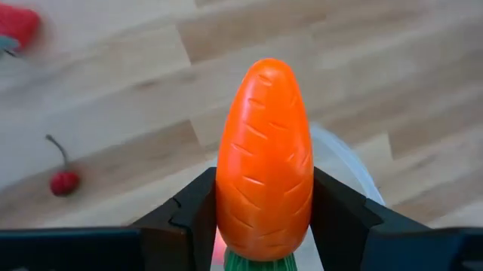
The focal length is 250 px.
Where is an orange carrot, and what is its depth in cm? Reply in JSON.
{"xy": [264, 189], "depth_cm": 8.0}
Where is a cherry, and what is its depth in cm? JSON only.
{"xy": [64, 181], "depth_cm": 20.4}
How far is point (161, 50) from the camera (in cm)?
20.7
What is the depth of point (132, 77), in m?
0.207
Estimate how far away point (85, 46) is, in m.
0.198
